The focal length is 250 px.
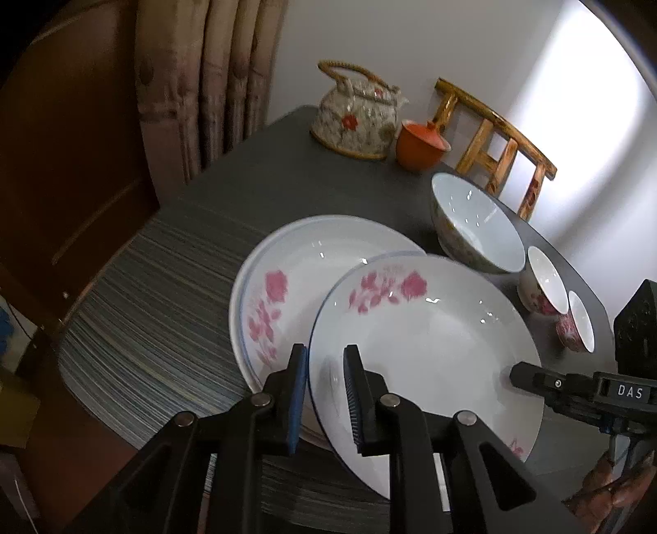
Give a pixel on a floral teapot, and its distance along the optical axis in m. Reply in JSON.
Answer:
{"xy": [357, 115], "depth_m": 0.292}

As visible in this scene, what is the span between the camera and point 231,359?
0.525 ft

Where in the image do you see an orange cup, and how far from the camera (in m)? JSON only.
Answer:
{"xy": [423, 143], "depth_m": 0.313}

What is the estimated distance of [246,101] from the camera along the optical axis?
62.3cm

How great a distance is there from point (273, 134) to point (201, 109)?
390 millimetres

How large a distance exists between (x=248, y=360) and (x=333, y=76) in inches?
14.30

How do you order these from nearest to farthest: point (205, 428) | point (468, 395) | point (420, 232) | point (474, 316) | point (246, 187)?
point (205, 428) < point (468, 395) < point (474, 316) < point (246, 187) < point (420, 232)

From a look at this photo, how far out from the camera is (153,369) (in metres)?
0.139

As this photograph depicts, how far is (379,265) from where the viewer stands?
6.57 inches

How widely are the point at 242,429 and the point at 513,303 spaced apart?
35.4 centimetres

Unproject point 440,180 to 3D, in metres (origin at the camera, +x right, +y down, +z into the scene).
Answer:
(0.143, -0.125, 0.267)

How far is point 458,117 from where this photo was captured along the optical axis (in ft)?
1.619

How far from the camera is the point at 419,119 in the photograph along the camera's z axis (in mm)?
545

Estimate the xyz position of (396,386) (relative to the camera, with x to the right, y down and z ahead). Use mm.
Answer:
(47, 67, 148)

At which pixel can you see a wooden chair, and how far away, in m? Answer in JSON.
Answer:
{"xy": [497, 143], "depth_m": 0.484}

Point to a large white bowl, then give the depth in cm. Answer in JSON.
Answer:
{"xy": [476, 226], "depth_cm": 29.4}

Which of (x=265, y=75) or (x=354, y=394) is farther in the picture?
(x=265, y=75)

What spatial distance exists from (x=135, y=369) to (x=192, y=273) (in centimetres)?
8.9

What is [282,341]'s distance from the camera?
6.39 inches

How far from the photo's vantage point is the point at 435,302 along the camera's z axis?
0.607ft

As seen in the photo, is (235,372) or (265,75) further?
(265,75)
